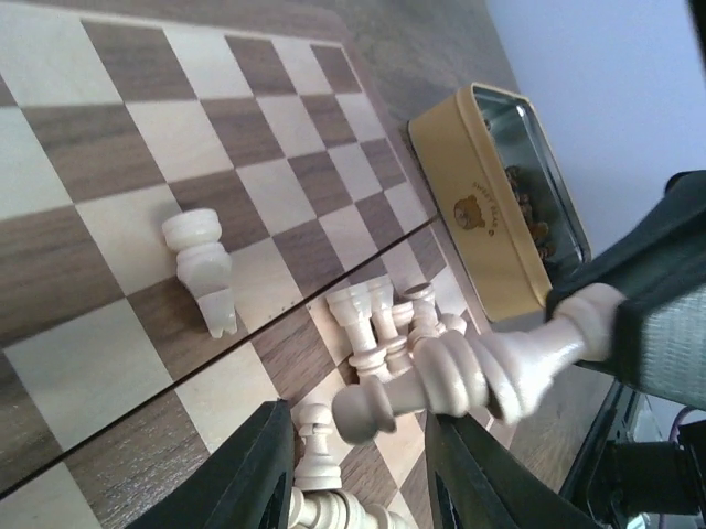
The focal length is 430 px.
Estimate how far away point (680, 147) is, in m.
0.615
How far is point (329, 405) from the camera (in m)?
0.166
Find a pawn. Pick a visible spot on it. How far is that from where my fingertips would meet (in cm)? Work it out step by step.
Where the fingertips would meet: at (360, 425), depth ≈ 9.5 cm
Pawn: at (317, 473), depth ≈ 13.7 cm
Forward = object depth - fingertip depth = 13.7 - 9.5 = 4.2 cm
Right of the fingertips ≈ -1.3 cm
Down from the fingertips ≈ 3.1 cm
Straight-line distance = √(forward² + right² + down²) = √(4.2² + (-1.3)² + 3.1²) = 5.4 cm
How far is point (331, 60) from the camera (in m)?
0.247
